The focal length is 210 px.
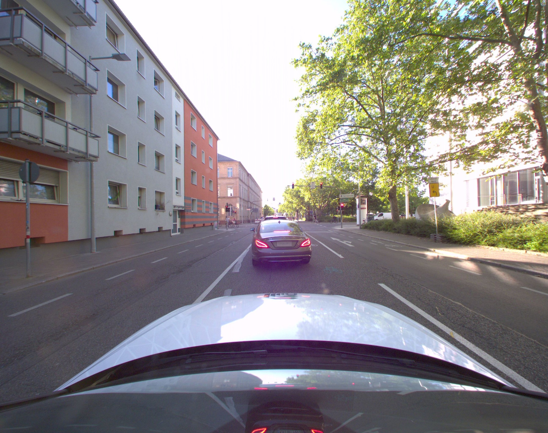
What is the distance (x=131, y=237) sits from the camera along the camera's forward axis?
1192 centimetres

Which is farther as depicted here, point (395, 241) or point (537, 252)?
point (395, 241)

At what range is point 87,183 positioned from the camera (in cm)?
910

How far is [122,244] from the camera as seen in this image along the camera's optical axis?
11232 millimetres

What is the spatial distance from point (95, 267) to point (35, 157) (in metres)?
4.39

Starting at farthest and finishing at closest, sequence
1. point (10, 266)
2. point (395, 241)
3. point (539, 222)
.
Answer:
point (395, 241) > point (539, 222) > point (10, 266)

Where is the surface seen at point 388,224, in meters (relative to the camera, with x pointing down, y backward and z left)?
(0.74, -16.90, -9.10)

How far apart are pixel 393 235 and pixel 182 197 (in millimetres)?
17262

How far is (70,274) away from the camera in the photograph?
240 inches

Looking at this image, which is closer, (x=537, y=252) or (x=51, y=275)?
(x=51, y=275)

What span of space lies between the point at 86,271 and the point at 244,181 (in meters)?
47.6

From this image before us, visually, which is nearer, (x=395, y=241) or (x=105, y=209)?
(x=105, y=209)

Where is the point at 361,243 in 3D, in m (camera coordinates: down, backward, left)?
(1.58, -11.86, -4.82)

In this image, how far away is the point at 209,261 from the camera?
24.6ft

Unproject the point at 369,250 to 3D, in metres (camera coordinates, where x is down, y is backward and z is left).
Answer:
(1.56, -9.31, -4.16)

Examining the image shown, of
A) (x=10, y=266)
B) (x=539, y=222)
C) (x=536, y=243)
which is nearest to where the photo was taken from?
(x=10, y=266)

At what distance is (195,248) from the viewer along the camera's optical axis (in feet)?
35.6

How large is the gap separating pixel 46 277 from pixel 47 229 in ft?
10.00

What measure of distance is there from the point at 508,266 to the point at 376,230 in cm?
1310

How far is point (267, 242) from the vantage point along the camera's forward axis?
18.9ft

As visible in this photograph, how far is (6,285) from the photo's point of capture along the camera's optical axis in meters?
5.08

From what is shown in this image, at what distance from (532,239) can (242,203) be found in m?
41.4

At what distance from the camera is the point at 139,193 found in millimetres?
12837
